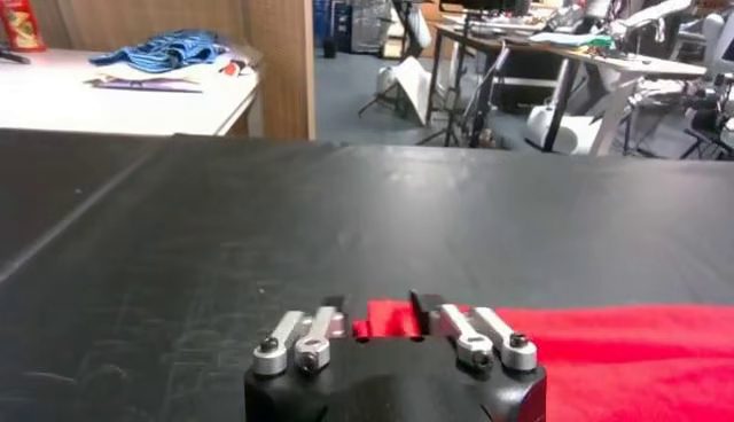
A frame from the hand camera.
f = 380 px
Operator: Are the camera and pixel (x=716, y=245) separated by more than 20 centimeters?
Robot: yes
Operator: What distance is pixel (x=610, y=283) from the camera at, in cm? Leave out the unit.
Robot: 30.6
Operator: Camera distance of pixel (x=420, y=28), in cm? Leave out the unit.
Robot: 339.5
